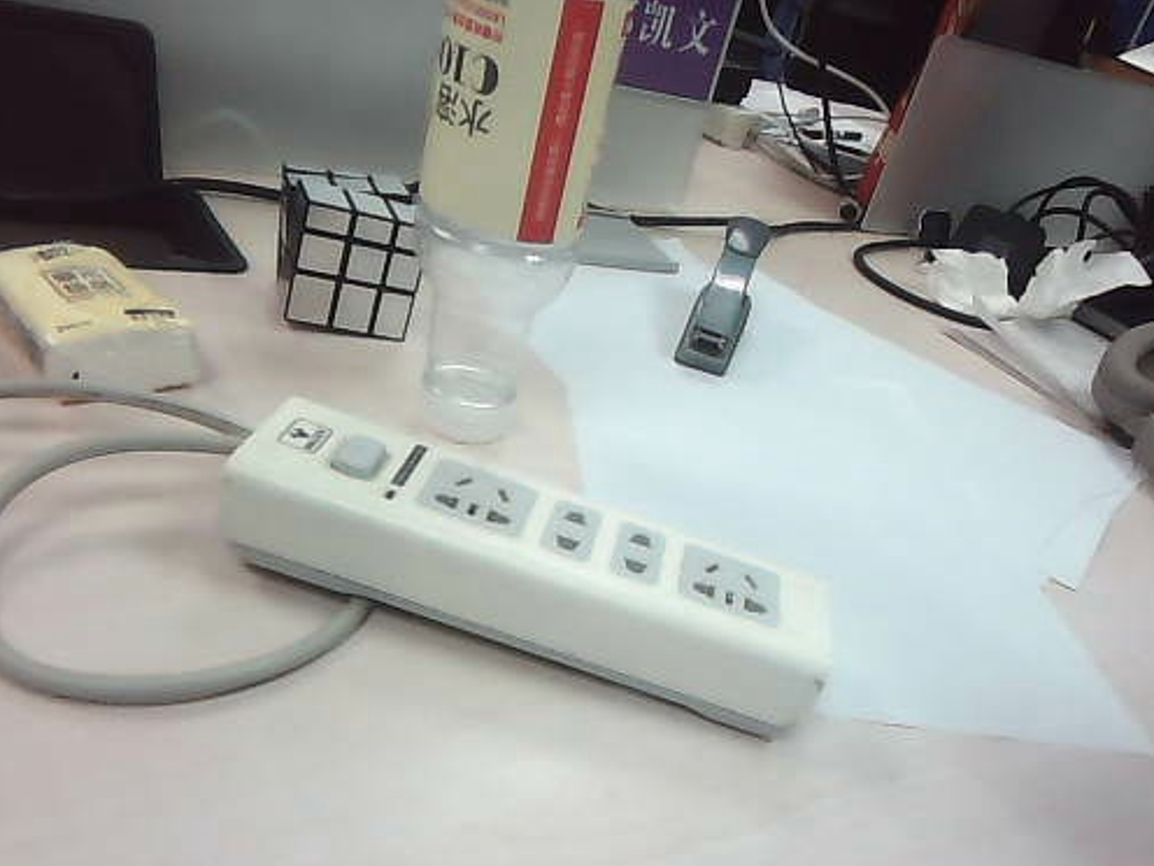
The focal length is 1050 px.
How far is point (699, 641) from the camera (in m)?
0.324
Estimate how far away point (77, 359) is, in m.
0.388
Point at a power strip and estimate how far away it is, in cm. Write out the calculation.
Pixel: (519, 552)
Endpoints: (226, 462), (830, 667)
Apparent span = √((830 − 226)² + (667 − 462)²) = 638 px
True span ≈ 19.4 cm
Depth = focal length × true span ÷ apparent span = 1050 × 19.4 ÷ 638 = 31.9 cm
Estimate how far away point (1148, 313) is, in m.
0.851
